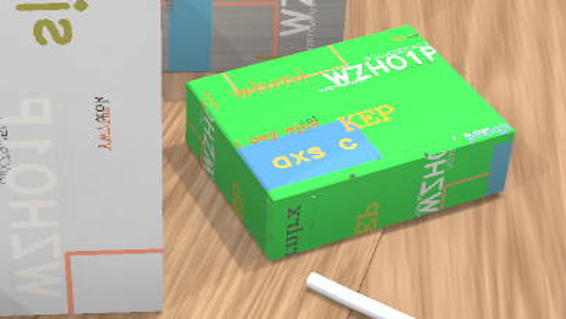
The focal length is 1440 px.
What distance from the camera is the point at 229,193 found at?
51.9 centimetres

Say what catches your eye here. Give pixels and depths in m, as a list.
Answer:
- box (345, 139): 0.508 m

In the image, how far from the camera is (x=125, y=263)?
0.462 meters

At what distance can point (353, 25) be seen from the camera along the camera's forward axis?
619mm

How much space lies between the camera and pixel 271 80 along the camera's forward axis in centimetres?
53.3

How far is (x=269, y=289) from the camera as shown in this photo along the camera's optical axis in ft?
1.607

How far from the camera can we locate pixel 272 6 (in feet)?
1.869

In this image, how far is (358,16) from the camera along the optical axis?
62.4cm

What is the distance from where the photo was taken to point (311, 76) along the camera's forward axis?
536 millimetres

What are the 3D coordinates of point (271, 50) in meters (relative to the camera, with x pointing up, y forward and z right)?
(0.044, 0.583, -0.005)
